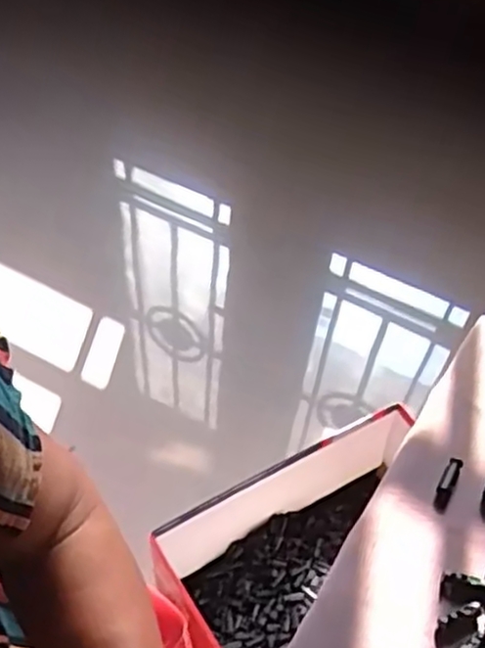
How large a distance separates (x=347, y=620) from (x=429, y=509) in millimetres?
89

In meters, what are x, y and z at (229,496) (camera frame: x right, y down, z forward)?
(-0.014, 0.194, 0.808)

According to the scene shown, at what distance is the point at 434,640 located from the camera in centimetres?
37.7

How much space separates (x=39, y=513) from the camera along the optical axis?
357mm

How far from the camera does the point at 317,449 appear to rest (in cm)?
86.0

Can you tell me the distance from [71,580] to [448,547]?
0.215 metres

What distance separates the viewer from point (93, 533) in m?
0.360

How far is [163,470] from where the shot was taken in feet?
3.573

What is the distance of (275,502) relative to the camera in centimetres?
87.6

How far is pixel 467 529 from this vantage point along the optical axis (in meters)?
0.422

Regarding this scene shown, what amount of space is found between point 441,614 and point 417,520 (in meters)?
0.057

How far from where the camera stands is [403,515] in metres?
0.423

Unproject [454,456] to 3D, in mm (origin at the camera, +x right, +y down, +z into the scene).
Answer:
(130, 82, 450)

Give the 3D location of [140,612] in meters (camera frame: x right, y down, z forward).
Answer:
(-0.050, 0.141, 0.343)

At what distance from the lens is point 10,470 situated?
0.293m
